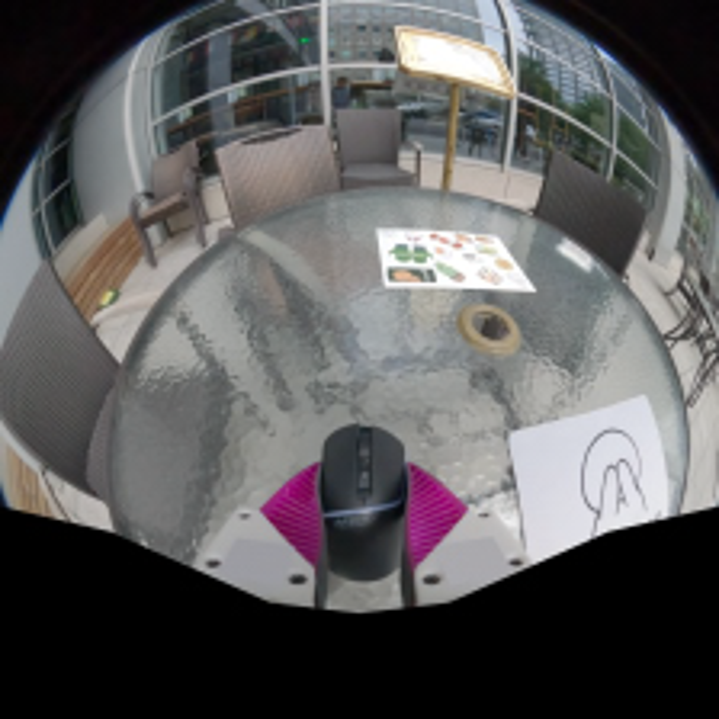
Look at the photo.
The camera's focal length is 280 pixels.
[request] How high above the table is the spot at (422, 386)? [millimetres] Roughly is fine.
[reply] 0 millimeters.
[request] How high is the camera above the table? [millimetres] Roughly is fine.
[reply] 215 millimeters.
